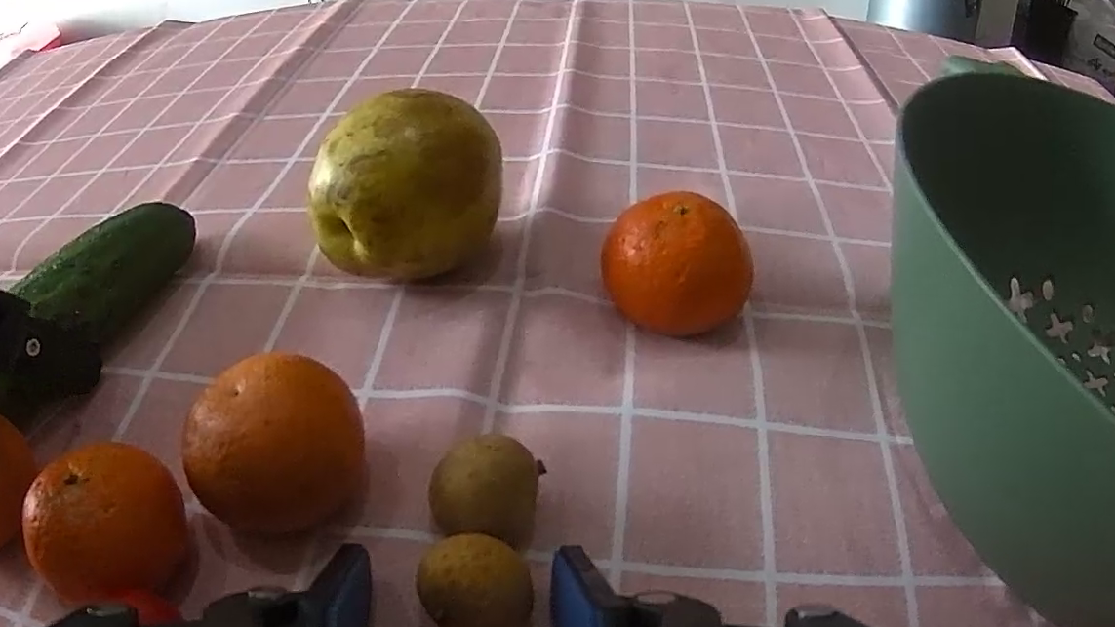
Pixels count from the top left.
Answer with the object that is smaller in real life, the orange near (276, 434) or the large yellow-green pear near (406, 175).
orange
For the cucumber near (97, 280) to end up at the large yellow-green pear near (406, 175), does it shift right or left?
right
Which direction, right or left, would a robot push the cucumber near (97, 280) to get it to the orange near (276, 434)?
right
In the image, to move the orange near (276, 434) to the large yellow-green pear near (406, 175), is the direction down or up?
up
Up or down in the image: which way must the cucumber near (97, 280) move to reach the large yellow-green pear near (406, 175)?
up
